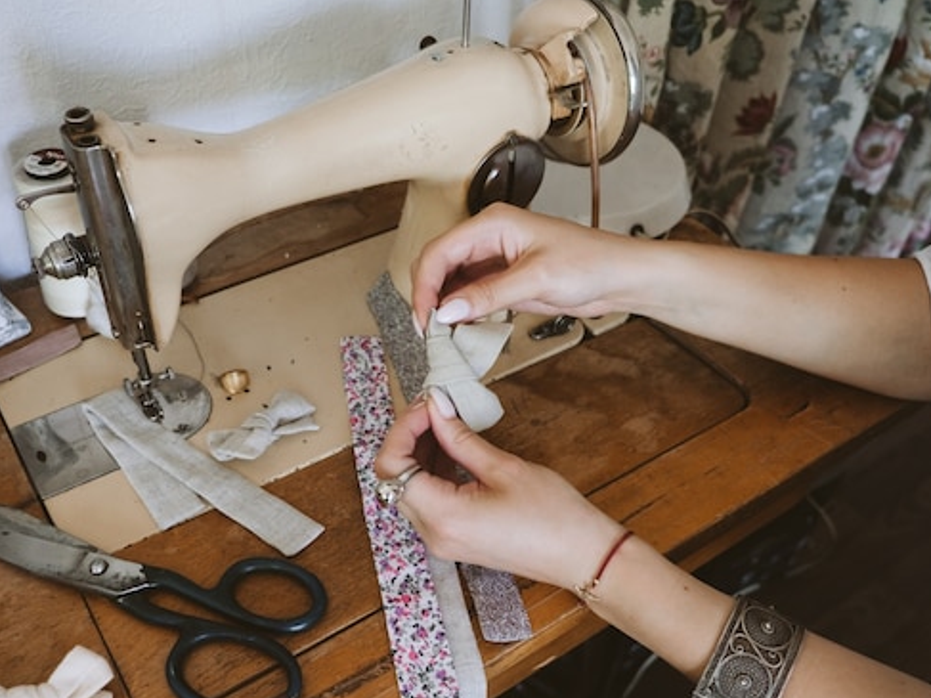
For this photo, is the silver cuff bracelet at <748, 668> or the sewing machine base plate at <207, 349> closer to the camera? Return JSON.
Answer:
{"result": "silver cuff bracelet"}
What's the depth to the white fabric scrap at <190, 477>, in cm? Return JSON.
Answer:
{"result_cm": 78.7}
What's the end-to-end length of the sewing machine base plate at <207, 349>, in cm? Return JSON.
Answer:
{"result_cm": 35.6}
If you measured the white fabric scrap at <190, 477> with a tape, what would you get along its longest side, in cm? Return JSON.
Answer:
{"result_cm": 14.9}
